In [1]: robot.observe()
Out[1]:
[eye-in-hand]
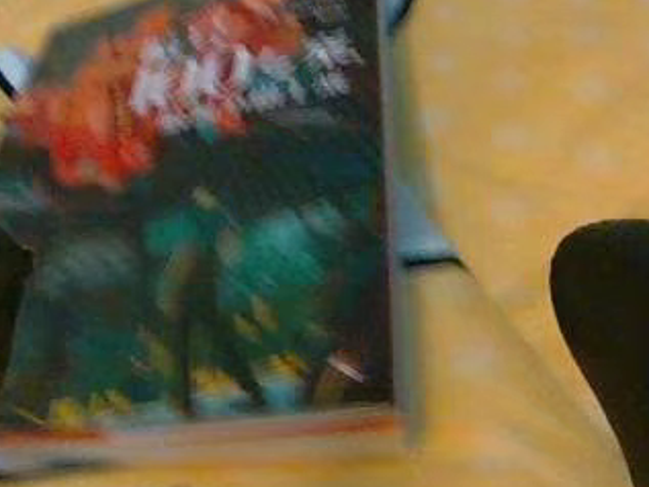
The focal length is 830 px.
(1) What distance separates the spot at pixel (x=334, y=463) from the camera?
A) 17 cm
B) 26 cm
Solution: A) 17 cm
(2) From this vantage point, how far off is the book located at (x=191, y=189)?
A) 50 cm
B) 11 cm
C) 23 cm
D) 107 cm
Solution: C) 23 cm
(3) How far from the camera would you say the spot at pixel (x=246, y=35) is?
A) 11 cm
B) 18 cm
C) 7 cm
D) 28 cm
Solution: D) 28 cm
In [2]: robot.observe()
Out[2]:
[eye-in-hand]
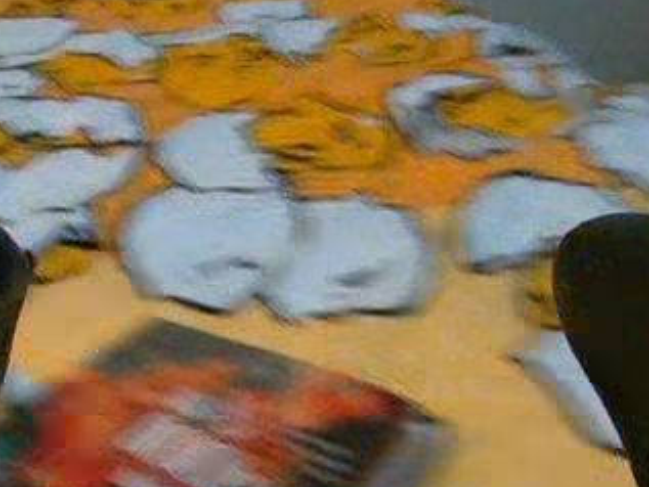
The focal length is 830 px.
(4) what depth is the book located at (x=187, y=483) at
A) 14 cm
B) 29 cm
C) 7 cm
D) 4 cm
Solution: B) 29 cm
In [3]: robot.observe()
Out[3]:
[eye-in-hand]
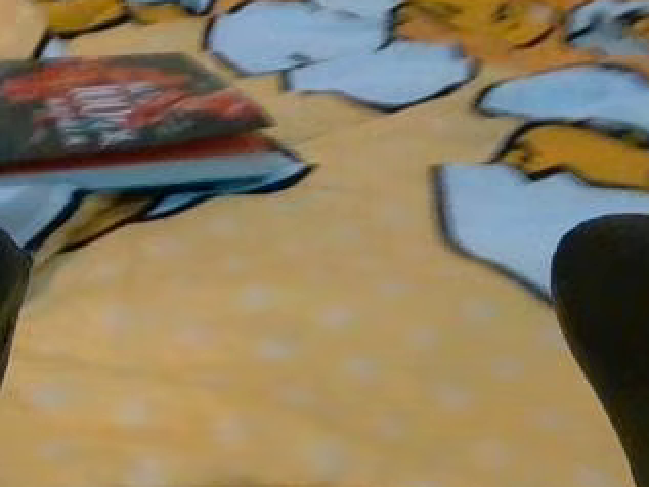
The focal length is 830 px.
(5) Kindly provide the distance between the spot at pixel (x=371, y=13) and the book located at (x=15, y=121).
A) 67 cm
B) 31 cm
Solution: B) 31 cm
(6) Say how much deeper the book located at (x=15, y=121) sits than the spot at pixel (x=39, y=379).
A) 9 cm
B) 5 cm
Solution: A) 9 cm
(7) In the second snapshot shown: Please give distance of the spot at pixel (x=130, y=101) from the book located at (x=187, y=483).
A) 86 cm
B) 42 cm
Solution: B) 42 cm
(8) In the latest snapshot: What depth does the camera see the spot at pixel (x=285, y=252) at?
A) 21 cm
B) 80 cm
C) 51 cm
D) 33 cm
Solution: D) 33 cm
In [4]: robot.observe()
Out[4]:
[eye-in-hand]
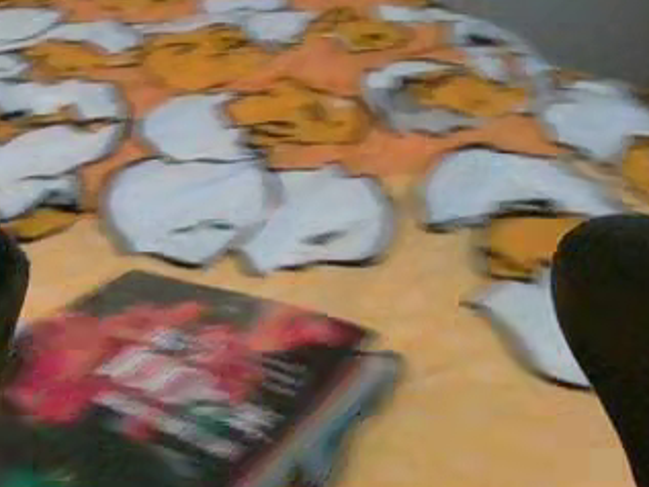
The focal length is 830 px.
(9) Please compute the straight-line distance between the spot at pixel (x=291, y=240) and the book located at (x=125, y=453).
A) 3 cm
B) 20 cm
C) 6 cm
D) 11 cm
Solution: B) 20 cm
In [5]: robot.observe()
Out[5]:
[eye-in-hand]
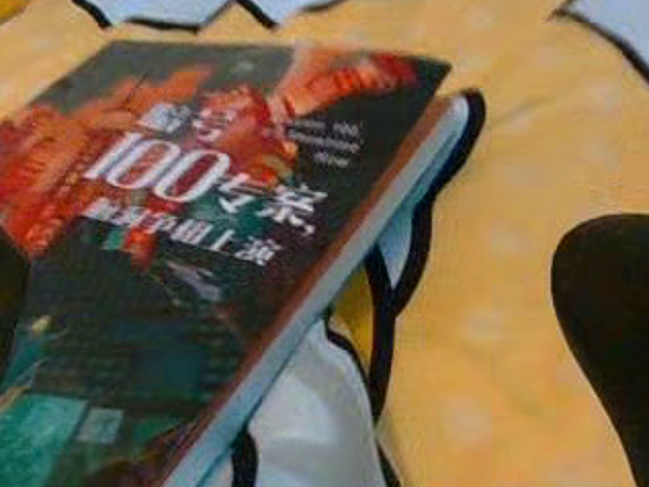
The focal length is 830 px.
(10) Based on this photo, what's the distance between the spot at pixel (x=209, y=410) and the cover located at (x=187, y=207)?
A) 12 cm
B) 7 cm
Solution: B) 7 cm
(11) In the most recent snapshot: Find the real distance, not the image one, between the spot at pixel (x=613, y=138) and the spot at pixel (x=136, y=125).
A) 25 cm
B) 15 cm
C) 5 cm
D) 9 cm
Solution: B) 15 cm
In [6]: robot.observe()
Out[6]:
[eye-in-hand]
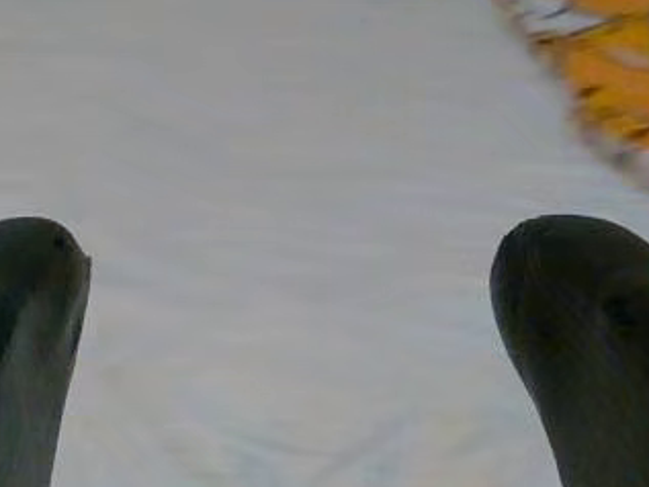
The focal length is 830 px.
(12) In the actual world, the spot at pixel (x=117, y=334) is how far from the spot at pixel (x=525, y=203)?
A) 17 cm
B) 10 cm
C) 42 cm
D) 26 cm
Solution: D) 26 cm
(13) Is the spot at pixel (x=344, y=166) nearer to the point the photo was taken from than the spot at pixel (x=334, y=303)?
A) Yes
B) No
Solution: B) No
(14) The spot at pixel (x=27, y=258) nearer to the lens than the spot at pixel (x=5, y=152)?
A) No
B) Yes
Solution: B) Yes
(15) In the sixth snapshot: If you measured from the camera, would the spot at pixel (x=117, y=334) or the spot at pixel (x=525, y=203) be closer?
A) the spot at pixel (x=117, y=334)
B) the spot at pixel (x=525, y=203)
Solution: A) the spot at pixel (x=117, y=334)
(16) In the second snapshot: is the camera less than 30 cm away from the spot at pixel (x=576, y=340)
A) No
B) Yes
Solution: B) Yes
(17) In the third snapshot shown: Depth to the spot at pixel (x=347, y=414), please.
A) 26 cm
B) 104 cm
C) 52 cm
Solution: A) 26 cm
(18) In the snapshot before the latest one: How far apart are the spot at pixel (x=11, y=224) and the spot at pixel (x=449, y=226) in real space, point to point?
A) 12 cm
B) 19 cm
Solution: A) 12 cm
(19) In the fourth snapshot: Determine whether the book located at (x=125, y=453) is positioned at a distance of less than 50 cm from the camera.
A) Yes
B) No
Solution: A) Yes
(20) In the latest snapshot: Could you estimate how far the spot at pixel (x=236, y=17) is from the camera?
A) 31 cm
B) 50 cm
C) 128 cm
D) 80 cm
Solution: D) 80 cm
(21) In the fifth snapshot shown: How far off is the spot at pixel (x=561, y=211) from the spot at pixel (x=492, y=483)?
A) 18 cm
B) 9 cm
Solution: B) 9 cm
